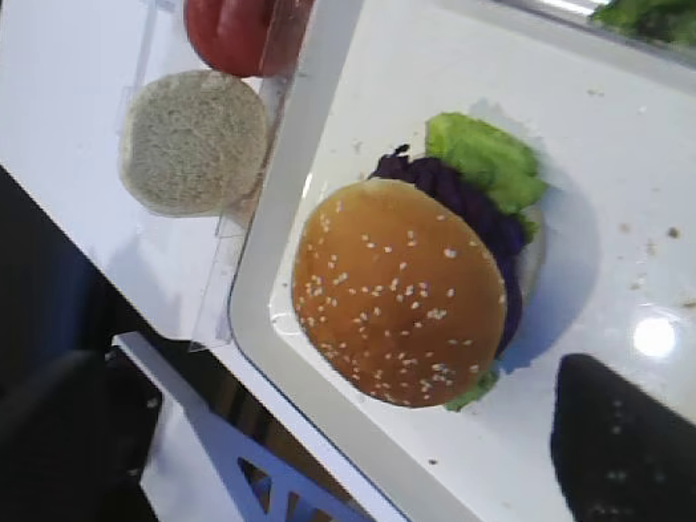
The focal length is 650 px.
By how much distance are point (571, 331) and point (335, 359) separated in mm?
99

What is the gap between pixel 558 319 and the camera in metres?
0.278

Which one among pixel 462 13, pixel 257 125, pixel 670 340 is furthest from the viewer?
pixel 257 125

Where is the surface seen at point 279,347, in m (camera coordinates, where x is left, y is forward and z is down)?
(0.041, 0.390, 0.051)

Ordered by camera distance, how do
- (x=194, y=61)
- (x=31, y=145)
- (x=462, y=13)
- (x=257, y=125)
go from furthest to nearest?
1. (x=31, y=145)
2. (x=194, y=61)
3. (x=257, y=125)
4. (x=462, y=13)

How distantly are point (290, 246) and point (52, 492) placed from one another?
11.35 inches

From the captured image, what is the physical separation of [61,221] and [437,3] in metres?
0.433

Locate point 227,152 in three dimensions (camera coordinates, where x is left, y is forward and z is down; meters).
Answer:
(0.069, 0.369, -0.063)

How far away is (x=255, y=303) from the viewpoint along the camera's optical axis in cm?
39.5

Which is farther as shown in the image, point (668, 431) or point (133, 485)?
point (133, 485)

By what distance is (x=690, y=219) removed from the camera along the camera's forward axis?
240mm

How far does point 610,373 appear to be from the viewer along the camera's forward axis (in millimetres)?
110

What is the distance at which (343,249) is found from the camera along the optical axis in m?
0.243

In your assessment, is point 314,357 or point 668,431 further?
point 314,357

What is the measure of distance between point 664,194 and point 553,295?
0.197 feet

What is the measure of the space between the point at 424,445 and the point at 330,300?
119 mm

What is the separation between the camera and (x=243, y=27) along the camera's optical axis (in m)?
0.335

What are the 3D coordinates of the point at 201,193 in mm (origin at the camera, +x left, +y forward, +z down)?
(85, 373, -39)

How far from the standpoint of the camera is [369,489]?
1.174 ft

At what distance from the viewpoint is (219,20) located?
1.090 feet

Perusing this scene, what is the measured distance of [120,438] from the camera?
0.534 meters

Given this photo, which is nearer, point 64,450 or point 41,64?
point 64,450

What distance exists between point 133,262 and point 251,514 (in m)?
0.233
